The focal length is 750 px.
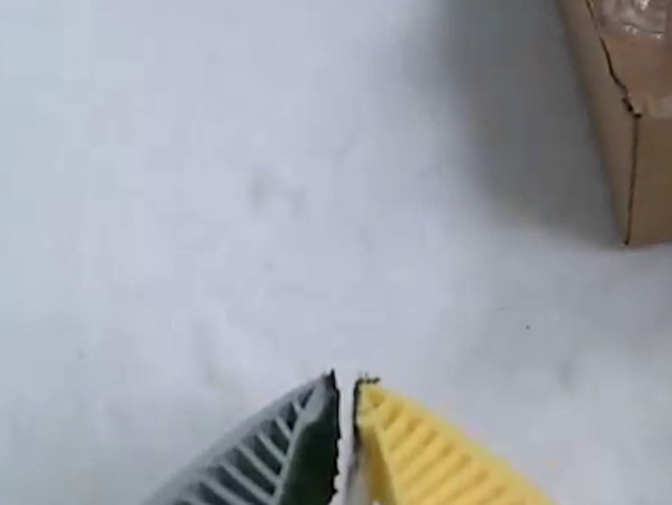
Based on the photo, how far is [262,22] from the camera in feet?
0.865

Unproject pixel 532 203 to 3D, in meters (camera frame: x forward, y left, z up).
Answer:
(0.198, -0.052, 0.013)

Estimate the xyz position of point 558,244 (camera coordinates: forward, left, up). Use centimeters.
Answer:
(19.0, -5.7, 0.2)

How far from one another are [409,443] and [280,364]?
0.269 ft

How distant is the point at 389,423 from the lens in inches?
4.95

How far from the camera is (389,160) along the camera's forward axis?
21.9 cm

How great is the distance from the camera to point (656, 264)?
180 millimetres

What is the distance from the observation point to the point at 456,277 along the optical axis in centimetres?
19.4

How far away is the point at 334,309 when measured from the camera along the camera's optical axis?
200mm

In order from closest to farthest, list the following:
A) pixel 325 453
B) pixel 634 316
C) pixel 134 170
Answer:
pixel 325 453 → pixel 634 316 → pixel 134 170

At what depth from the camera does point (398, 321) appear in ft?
0.633

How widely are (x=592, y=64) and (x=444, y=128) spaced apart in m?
0.047

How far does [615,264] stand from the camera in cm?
18.3

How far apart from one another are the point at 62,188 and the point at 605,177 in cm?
16.9

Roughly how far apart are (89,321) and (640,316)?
150 millimetres

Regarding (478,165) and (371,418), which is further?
(478,165)

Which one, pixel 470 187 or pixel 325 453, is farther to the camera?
pixel 470 187

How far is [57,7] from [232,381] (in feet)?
0.597

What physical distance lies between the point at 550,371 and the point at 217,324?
0.295 ft

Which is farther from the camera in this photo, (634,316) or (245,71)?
(245,71)

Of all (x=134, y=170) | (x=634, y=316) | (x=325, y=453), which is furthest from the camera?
(x=134, y=170)

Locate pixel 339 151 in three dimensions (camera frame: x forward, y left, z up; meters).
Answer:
(0.226, -0.001, 0.030)

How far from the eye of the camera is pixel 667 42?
20.7 centimetres
